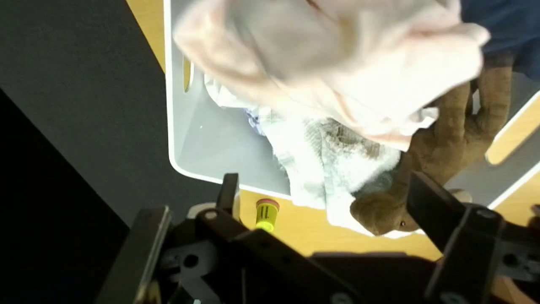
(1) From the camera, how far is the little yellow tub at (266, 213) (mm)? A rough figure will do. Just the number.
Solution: 650
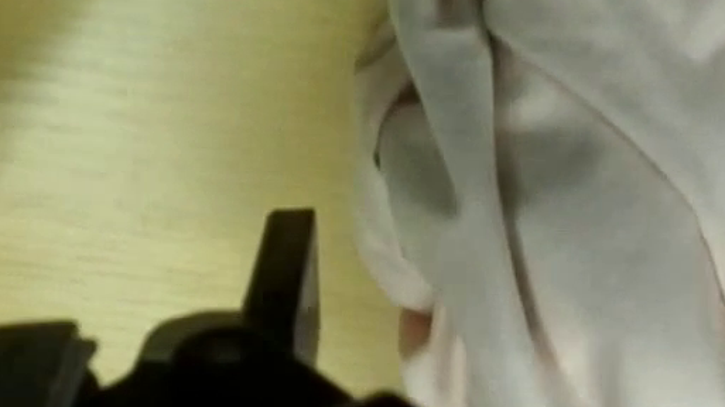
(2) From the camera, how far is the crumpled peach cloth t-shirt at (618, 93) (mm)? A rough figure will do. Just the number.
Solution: 270
